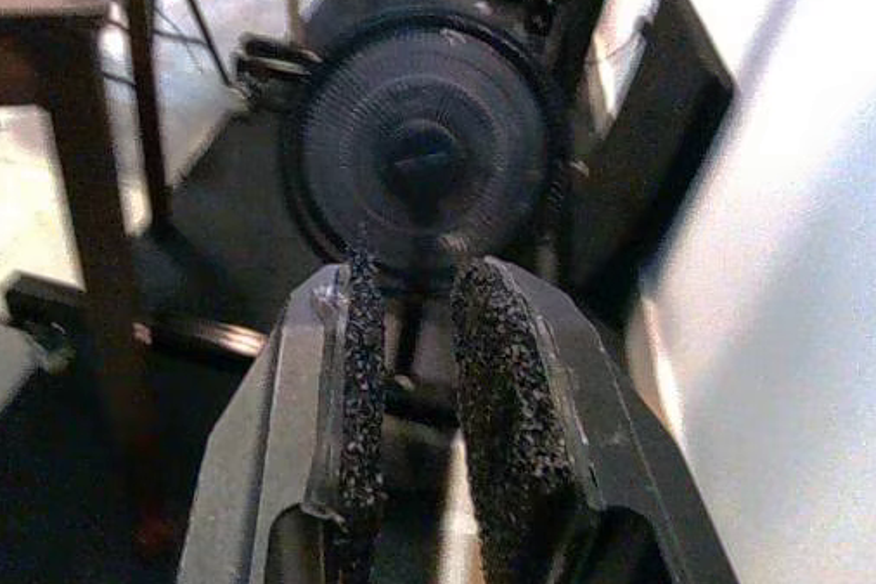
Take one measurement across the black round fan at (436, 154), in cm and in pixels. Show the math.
Actual size ≈ 29.4 cm
Edge pixels: (303, 97), (539, 199)
Apparent size = √((539 - 303)² + (199 - 97)²) = 257 px
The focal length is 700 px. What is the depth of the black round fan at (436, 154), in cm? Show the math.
Distance from the camera = focal length × actual size / apparent size = 700 × 29.4 / 257 = 80.1 cm
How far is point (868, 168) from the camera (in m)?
0.661
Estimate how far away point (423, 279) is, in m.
0.836
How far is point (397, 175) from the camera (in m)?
0.803
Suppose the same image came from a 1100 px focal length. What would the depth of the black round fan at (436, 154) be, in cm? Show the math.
Distance from the camera = focal length × actual size / apparent size = 1100 × 29.4 / 257 = 125.8 cm
